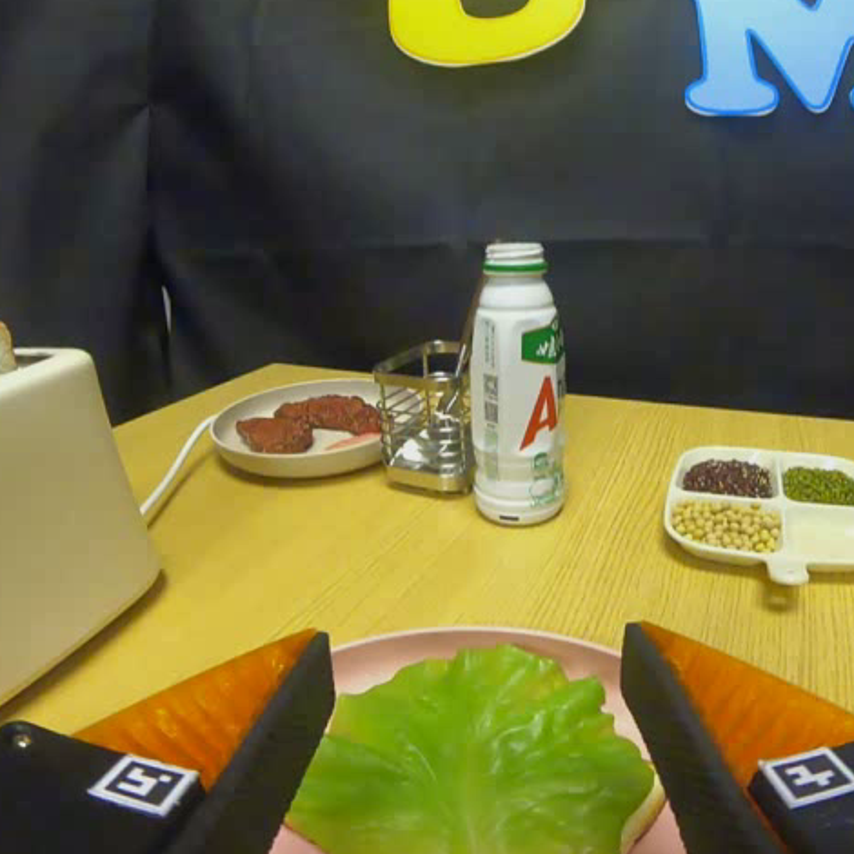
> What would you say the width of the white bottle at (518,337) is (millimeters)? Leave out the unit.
55
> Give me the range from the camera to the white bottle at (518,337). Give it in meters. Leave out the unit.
0.350
